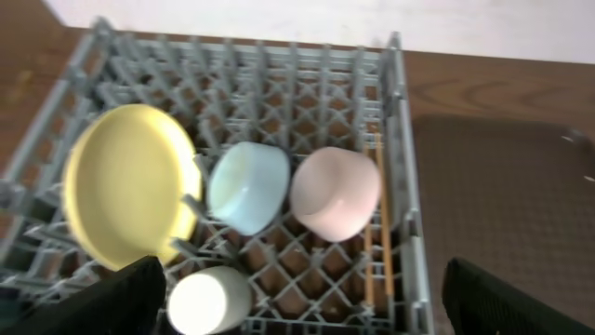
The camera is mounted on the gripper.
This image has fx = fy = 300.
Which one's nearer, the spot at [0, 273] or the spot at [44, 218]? The spot at [0, 273].
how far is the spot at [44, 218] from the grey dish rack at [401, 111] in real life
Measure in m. 0.496 metres.
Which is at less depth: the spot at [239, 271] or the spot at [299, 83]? The spot at [239, 271].
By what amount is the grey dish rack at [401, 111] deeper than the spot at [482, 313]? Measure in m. 0.328 metres.
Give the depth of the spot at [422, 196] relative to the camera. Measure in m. 0.451 metres.
